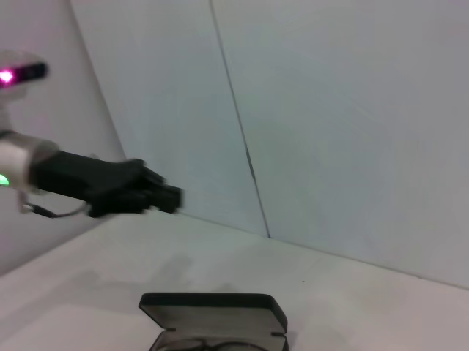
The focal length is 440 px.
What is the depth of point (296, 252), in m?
0.68
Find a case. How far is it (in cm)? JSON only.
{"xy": [212, 307], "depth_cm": 46.4}
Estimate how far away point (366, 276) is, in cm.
59.2
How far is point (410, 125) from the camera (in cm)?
47.4
